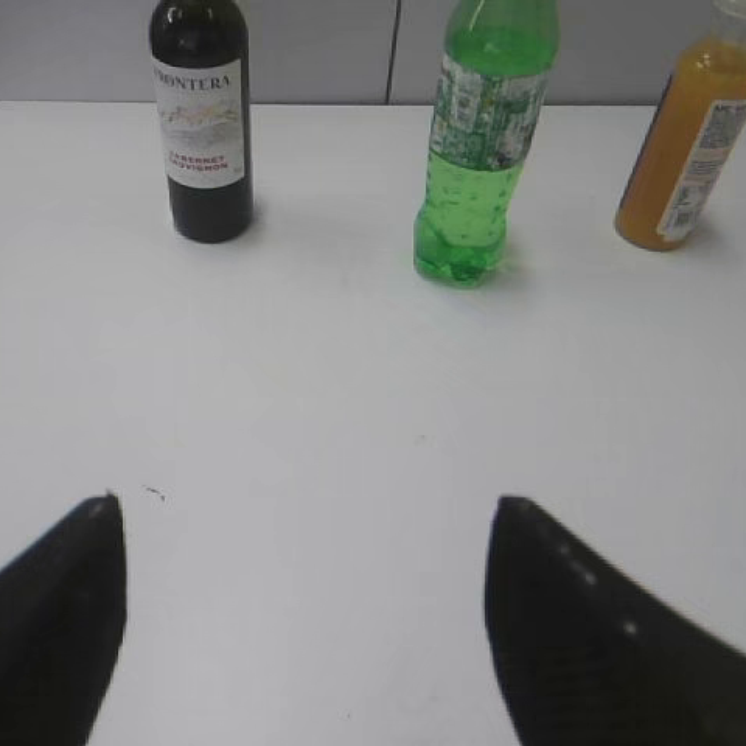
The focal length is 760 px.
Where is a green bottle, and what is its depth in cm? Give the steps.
Location: (499, 45)
Edges: (433, 131), (528, 146)
Size in pixels = sqrt((528 - 433)^2 + (146 - 131)^2) = 96 px
Physical size ≈ 5.5 cm
Depth = focal length * physical size / size in pixels = 760 * 5.5 / 96 = 43.5 cm
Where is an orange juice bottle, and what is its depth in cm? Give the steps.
Location: (717, 81)
Edges: (660, 101), (737, 134)
Size in pixels = sqrt((737 - 660)^2 + (134 - 101)^2) = 84 px
Physical size ≈ 5.0 cm
Depth = focal length * physical size / size in pixels = 760 * 5.0 / 84 = 45.2 cm
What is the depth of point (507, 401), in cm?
44.8
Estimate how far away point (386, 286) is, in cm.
51.9
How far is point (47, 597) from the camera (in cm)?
8.8
